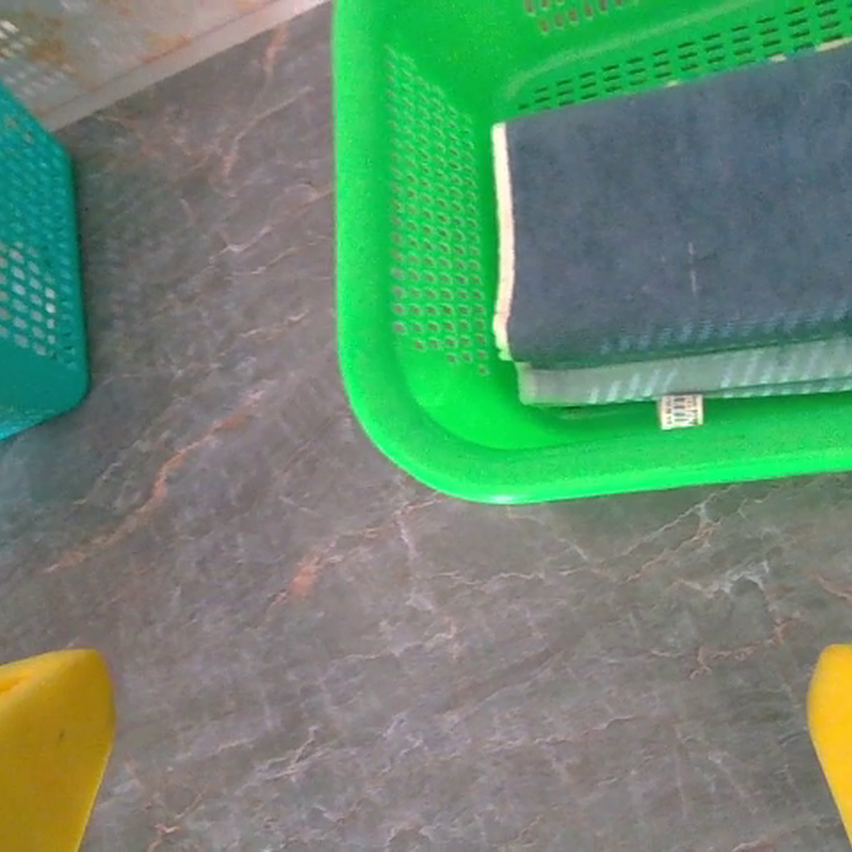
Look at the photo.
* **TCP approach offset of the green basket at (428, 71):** 28 centimeters.
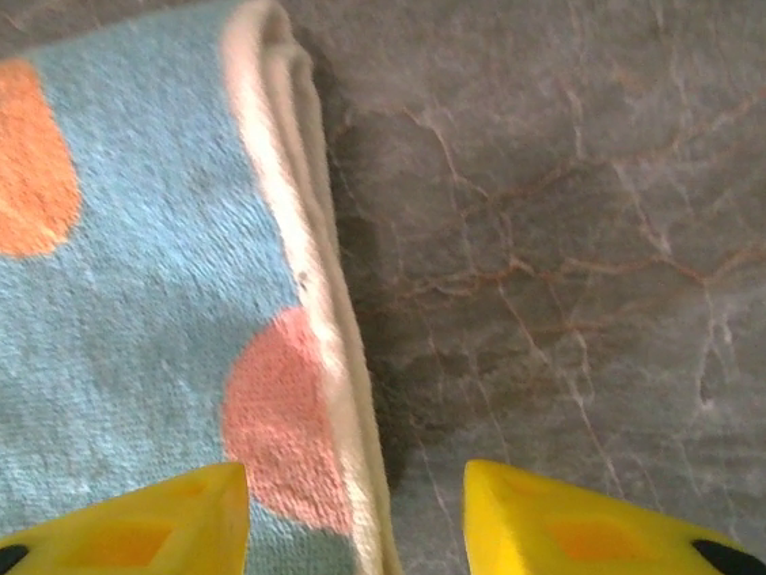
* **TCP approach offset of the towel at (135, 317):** 3 centimeters.
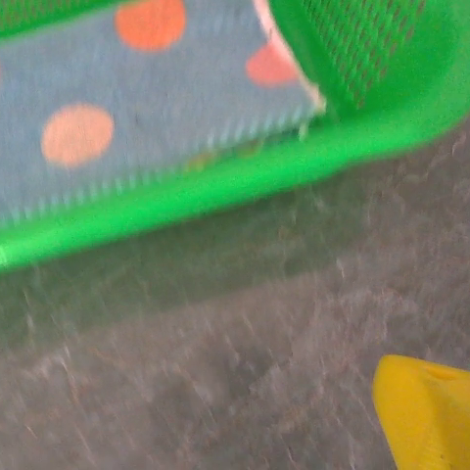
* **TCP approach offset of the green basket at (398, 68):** 14 centimeters.
